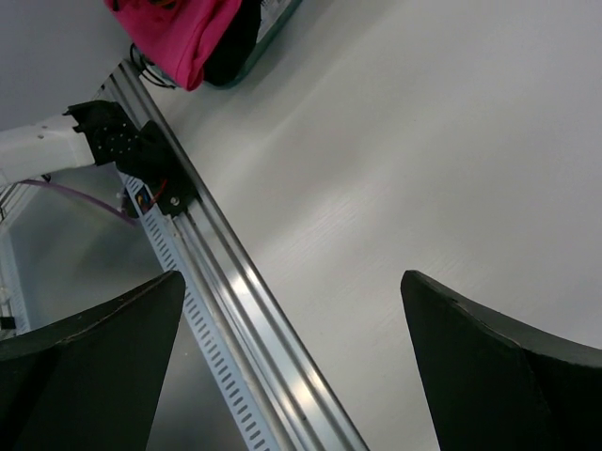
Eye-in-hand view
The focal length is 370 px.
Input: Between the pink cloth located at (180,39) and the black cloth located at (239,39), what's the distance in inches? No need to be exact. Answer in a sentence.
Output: The pink cloth located at (180,39) and the black cloth located at (239,39) are 3in apart.
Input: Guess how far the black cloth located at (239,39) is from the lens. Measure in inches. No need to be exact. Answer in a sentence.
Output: Relative to the camera, the black cloth located at (239,39) sits at a depth of 18in.
